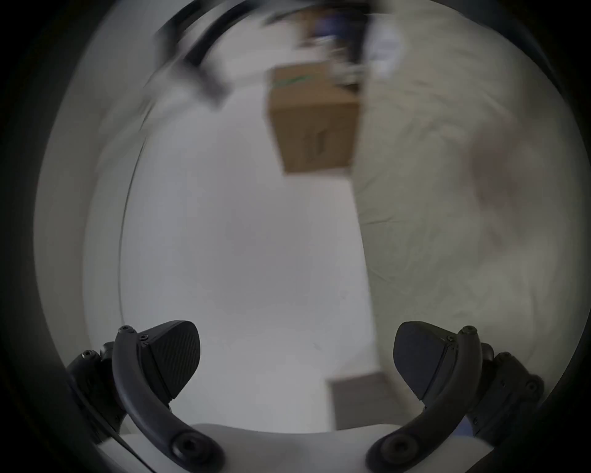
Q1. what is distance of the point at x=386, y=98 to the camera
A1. 363mm, roughly.

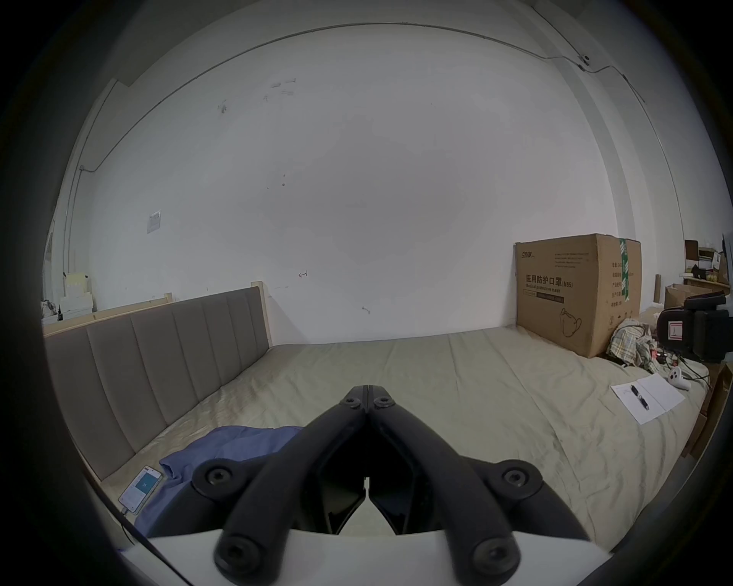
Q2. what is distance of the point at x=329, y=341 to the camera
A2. 1205mm, roughly.

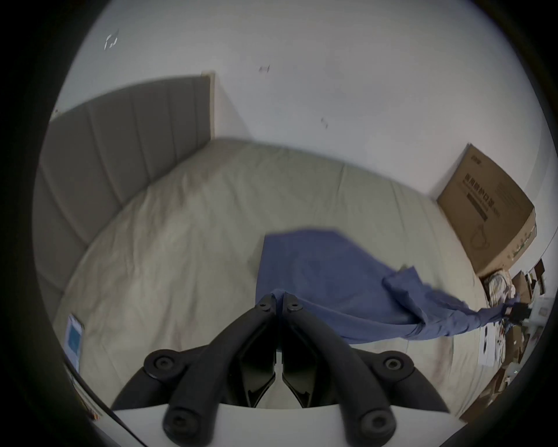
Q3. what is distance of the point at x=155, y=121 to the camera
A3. 383mm, roughly.

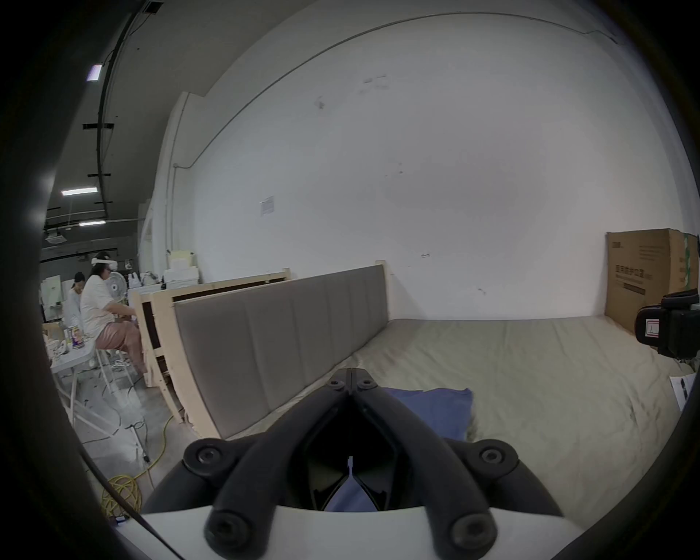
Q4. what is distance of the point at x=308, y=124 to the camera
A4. 1474mm, roughly.

